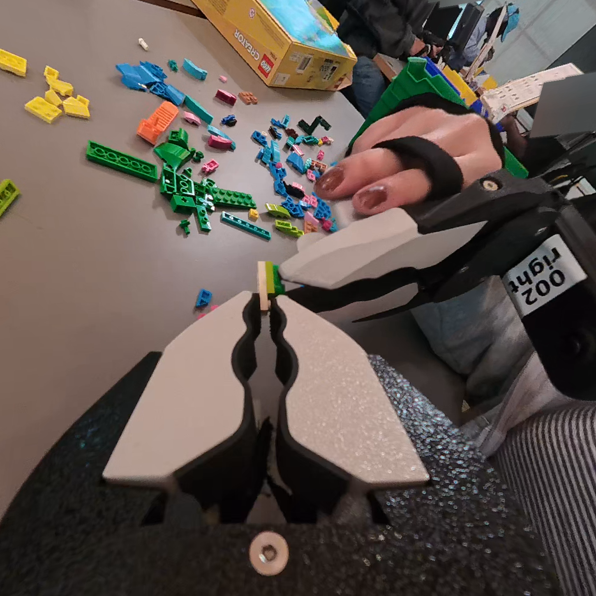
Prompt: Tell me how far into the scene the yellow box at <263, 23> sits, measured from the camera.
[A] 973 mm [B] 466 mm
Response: B

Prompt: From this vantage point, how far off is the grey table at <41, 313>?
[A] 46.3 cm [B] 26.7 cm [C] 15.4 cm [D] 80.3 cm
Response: C

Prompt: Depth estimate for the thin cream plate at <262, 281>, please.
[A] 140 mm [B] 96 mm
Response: A

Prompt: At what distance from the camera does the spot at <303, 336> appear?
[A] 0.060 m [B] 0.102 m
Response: B

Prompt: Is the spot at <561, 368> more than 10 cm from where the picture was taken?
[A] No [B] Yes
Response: B

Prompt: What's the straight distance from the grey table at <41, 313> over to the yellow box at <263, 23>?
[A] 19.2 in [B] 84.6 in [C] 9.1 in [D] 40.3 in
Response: A

